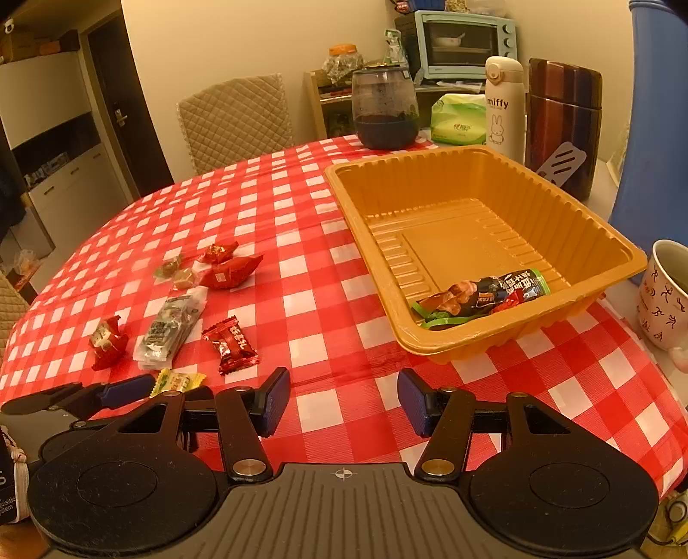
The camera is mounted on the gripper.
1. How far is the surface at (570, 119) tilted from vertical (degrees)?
4 deg
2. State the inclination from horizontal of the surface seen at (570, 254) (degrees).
75 deg
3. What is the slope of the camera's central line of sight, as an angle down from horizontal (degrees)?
39 deg
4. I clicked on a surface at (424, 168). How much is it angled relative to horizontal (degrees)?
71 deg
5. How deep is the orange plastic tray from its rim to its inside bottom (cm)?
6.3 centimeters
